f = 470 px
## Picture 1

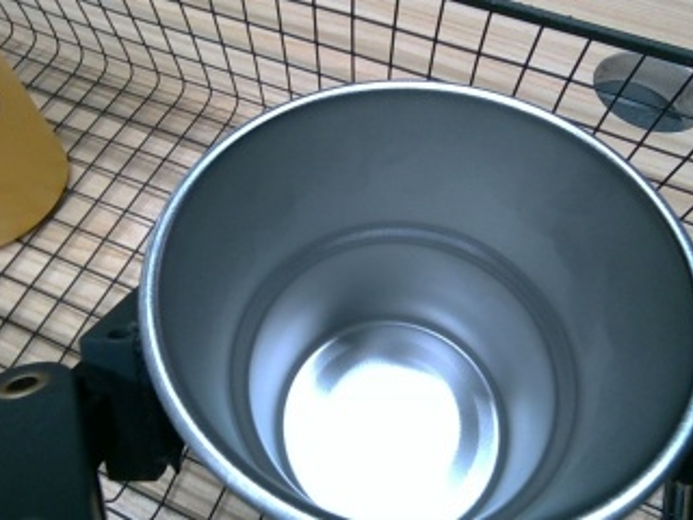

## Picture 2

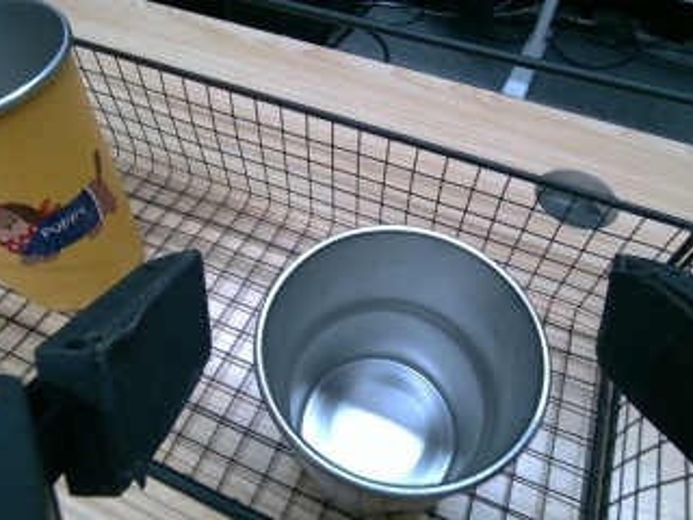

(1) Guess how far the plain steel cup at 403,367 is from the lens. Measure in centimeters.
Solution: About 20.1 centimeters.
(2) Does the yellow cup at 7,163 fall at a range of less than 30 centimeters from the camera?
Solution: Yes
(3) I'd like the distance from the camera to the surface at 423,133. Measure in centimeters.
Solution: 31.0 centimeters from the camera.
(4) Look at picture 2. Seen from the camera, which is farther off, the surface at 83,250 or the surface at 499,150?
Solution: Farther: the surface at 499,150
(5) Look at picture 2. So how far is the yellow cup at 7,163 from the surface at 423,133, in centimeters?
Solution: roughly 23.0 centimeters
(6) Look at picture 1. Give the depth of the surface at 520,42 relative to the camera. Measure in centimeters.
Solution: Looks like 21.9 centimeters.
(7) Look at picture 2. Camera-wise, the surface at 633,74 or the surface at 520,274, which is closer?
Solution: The surface at 520,274 is in front.
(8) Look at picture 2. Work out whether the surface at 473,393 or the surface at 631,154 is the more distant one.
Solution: The farther one is the surface at 631,154.
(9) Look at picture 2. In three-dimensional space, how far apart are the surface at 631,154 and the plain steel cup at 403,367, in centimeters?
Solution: Roughly 22.2 centimeters.
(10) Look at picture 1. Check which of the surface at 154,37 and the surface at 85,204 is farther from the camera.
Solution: That's the surface at 154,37.
